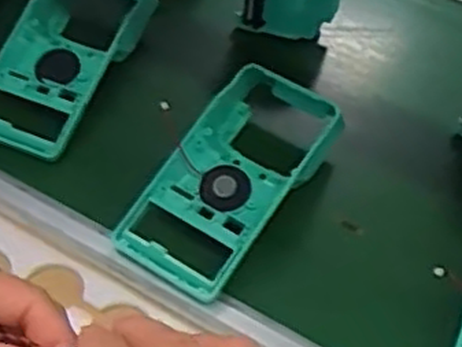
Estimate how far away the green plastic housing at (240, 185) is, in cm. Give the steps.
Edges: (302, 86), (156, 277)
True size ~ 16.7 cm
Size in pixels = sqrt((302 - 156)**2 + (277 - 86)**2) = 240 px
Focal length ~ 810 px
Depth = focal length * true size / size in pixels = 810 * 16.7 / 240 = 56.4 cm
